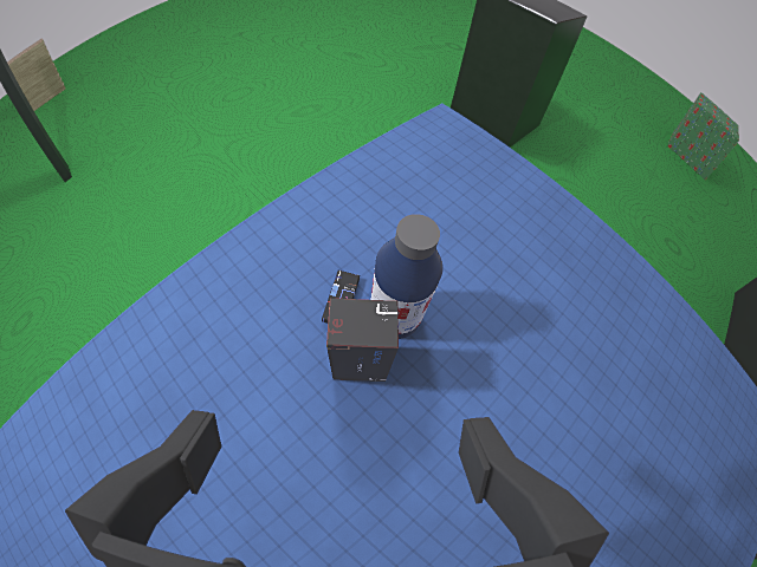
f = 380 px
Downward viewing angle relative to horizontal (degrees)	62°
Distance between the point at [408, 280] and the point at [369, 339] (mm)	52 mm
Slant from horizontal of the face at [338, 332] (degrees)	0°
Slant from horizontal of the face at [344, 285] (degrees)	0°
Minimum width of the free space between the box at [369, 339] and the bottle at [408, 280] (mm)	9 mm
